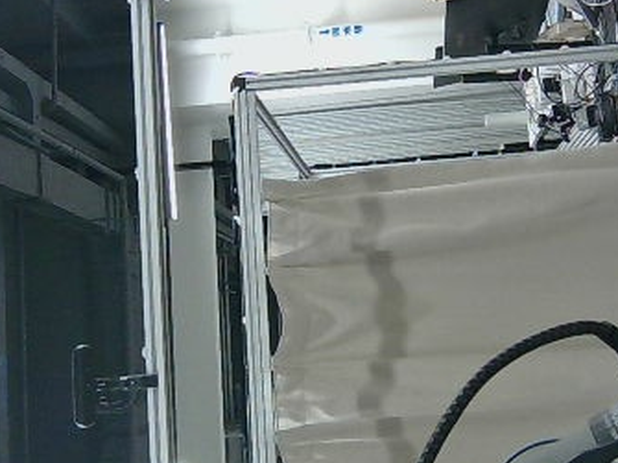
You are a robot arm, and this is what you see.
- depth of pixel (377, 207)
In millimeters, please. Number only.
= 1945
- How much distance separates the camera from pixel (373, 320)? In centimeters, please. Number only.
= 192.4
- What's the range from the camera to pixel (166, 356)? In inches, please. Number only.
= 53.7
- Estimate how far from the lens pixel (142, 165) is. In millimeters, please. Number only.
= 1361
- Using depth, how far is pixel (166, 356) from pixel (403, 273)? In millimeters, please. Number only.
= 719
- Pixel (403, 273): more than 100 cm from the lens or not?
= yes
